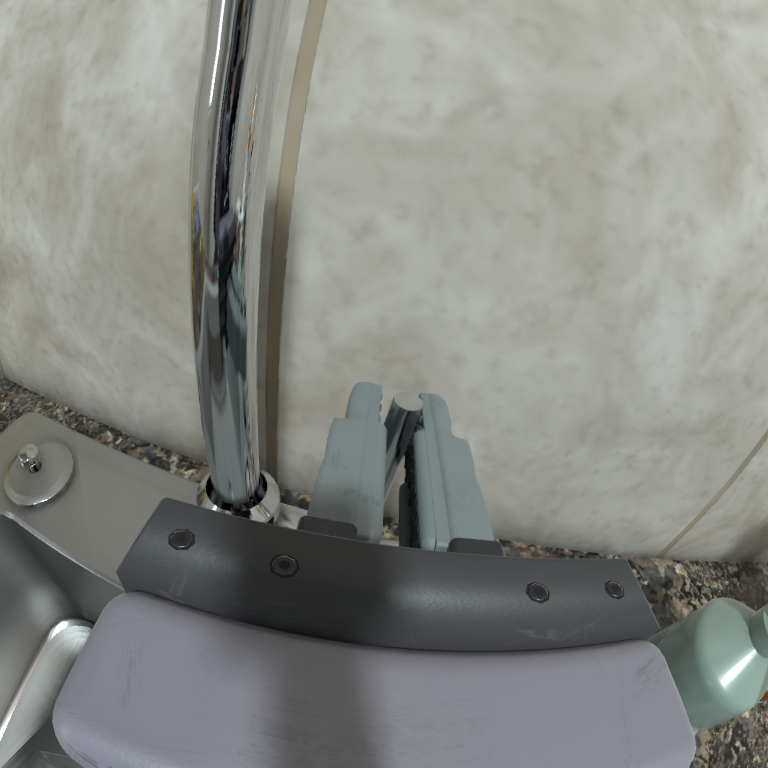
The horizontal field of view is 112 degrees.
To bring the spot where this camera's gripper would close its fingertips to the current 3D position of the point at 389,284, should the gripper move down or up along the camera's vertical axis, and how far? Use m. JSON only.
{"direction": "up", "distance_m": 0.061}

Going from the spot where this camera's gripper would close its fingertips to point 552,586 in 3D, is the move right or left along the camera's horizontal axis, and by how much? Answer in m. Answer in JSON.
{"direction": "right", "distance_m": 0.026}

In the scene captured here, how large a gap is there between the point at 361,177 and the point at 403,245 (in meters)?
0.037

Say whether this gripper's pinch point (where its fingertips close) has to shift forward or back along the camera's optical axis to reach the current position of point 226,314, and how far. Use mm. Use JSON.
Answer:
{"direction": "back", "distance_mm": 42}

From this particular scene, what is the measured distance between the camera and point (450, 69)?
0.405 feet

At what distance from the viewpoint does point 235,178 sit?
0.288 feet

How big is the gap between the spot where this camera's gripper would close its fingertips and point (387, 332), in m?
0.059

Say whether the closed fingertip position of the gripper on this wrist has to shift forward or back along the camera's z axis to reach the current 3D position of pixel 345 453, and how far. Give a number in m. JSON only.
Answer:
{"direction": "back", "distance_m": 0.050}

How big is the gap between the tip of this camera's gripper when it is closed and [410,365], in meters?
0.058

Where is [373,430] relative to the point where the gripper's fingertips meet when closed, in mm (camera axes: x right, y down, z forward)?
(-7, 0, -36)

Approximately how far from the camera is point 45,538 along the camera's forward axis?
184 millimetres

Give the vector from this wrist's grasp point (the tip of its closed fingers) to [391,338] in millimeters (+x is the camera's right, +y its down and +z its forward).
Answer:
(0, -37, 46)

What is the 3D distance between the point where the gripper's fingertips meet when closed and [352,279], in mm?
74

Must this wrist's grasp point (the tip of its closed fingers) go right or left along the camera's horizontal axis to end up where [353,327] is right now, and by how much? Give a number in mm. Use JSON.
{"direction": "left", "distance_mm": 19}

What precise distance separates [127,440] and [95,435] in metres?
0.033

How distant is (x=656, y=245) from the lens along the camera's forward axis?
14.6 centimetres

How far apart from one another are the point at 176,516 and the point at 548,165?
176 mm

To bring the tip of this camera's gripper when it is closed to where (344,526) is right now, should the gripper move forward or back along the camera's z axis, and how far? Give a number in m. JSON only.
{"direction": "back", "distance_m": 0.076}

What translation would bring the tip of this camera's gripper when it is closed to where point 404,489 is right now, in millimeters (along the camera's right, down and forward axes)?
(3, 22, -24)

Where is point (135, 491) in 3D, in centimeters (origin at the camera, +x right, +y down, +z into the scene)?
(-18.0, 7.8, 23.8)
